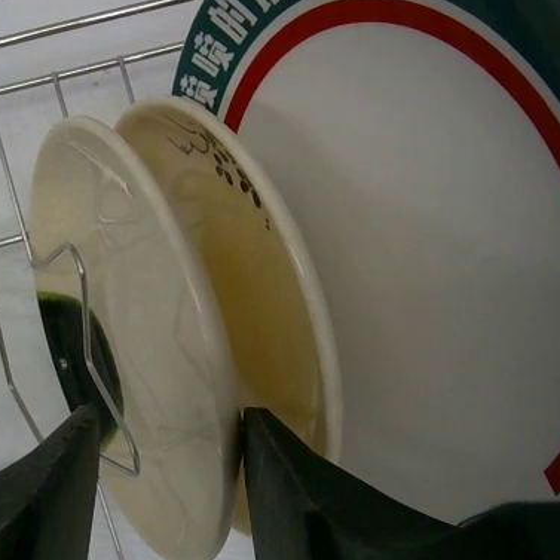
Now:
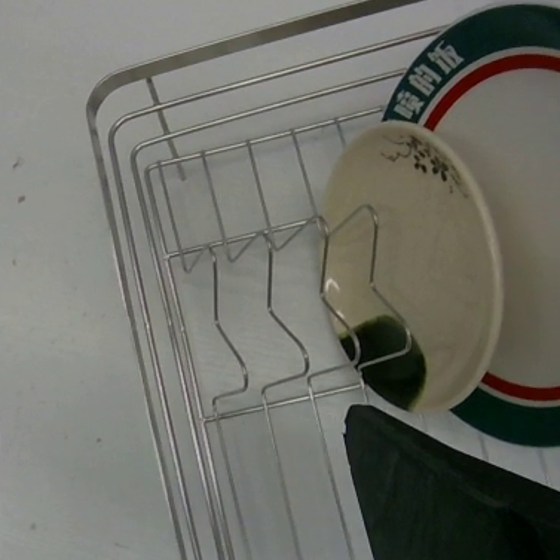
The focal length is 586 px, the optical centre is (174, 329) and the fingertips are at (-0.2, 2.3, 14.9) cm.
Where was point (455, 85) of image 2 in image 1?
[277, 33]
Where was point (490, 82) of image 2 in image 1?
[331, 37]
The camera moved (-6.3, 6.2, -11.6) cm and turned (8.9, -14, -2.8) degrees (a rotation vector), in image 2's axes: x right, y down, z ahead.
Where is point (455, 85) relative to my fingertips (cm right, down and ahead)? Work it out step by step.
Match in image 1: (277, 33)
Lens distortion: small
Without the rotation = (277, 33) rotated by (-8.9, 14, 2.8) degrees = (435, 131)
Parallax in y = 131 - 85 = 46 px
Pixels from centre = 131 - 329 = -198 px
Depth = (focal length * move down - pixels from centre * move ahead) / parallax = (586 * 6.2 - (-198) * (-11.6)) / 46 = (3633.2 - 2296.8) / 46 = 1336.4 / 46 = 29.1 cm
Right of the camera ~ 14.1 cm
Down from the camera ~ -12.3 cm
Offset = (right, down, depth) - fingertips = (14.1, -12.3, 29.1) - (-0.2, 2.3, 14.9) = (14.3, -14.6, 14.2) cm
Between the fingers? no
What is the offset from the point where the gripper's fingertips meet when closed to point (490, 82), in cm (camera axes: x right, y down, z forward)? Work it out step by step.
Match in image 1: (331, 37)
Lens distortion: small
Without the rotation = (331, 37) rotated by (-8.9, 14, 2.8) degrees = (496, 132)
Parallax in y = 132 - 82 = 50 px
Pixels from centre = 132 - 329 = -197 px
Depth = (focal length * move down - pixels from centre * move ahead) / parallax = (586 * 6.2 - (-197) * (-11.6)) / 50 = (3633.2 - 2285.2) / 50 = 1348 / 50 = 27.0 cm
Right of the camera ~ 14.7 cm
Down from the camera ~ -11.5 cm
Offset = (right, down, depth) - fingertips = (14.7, -11.5, 27.0) - (-0.2, 2.3, 14.9) = (14.9, -13.8, 12.1) cm
Between the fingers? no
